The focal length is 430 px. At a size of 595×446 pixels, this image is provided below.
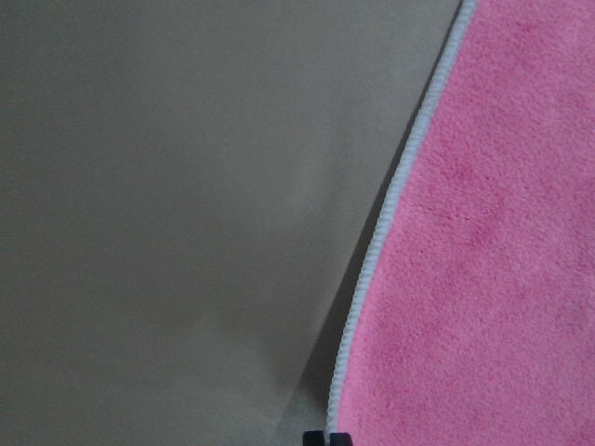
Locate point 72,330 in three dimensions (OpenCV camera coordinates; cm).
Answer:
(-8.7, 4.1, 16.6)

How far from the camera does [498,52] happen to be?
0.181 m

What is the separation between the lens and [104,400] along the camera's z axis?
17.0cm

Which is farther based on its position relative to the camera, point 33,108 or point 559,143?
point 559,143

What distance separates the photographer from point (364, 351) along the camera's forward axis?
0.180 m

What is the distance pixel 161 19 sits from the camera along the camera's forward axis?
0.167 meters

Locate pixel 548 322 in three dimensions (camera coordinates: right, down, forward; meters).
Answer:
(0.110, 0.043, 0.189)

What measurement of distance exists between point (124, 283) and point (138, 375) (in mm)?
37

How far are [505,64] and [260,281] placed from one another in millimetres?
137

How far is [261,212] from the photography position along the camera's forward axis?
18.0cm

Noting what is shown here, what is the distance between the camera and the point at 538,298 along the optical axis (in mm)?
188

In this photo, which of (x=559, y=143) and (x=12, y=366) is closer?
(x=12, y=366)

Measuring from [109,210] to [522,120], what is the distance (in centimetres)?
17.3

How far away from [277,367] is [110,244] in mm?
84

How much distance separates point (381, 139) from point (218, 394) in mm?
128

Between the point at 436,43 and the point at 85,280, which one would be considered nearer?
the point at 85,280

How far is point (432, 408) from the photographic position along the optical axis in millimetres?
182

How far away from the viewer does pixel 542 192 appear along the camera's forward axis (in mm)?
185

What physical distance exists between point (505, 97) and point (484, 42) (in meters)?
0.025

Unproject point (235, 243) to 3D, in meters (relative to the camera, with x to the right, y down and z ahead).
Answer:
(-0.025, 0.008, 0.178)

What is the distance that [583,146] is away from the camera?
0.183 metres
